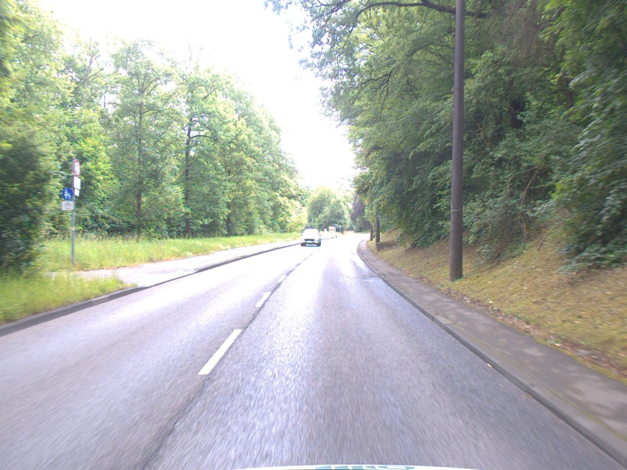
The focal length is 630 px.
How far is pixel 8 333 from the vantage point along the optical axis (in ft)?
30.5

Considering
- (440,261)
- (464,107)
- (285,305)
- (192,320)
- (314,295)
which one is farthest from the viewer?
(440,261)

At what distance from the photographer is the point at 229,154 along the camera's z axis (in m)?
72.3

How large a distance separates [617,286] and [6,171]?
11542 mm

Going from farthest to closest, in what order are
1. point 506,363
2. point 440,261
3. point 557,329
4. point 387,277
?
point 440,261 → point 387,277 → point 557,329 → point 506,363

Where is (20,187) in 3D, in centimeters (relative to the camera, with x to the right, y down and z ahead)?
(-623, -96, 1365)

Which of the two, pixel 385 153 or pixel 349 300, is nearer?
pixel 349 300

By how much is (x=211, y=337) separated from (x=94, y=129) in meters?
42.8

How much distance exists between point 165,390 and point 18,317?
5.06 meters

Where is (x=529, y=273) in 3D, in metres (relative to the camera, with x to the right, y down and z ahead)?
(4.55, 0.76, 13.20)

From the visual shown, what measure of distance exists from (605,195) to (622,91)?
175 centimetres

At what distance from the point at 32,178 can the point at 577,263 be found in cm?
1132

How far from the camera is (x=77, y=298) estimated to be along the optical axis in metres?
12.7

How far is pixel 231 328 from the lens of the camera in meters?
10.1

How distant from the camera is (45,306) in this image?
36.5ft

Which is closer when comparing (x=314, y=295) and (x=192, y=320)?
(x=192, y=320)

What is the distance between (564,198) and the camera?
38.2 feet

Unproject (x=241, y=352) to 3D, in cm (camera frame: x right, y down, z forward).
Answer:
(-92, 143, 809)

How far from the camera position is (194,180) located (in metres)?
59.7

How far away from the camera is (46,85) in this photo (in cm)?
3942

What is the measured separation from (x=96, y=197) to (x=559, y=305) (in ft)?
128

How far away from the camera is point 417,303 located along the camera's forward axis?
43.4 ft

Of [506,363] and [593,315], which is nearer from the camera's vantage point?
[506,363]
